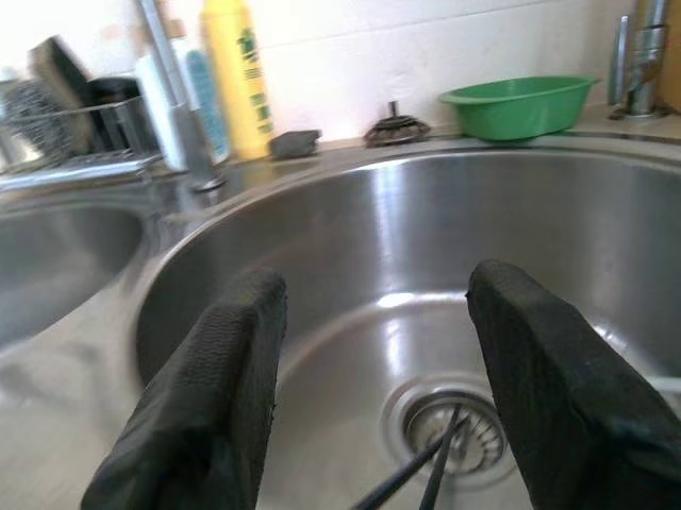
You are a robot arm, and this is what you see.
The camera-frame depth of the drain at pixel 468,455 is 34.5cm.
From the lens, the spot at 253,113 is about 47.6cm away.
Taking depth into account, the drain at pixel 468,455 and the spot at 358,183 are 25.9cm apart.
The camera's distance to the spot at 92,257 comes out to 46.8cm.
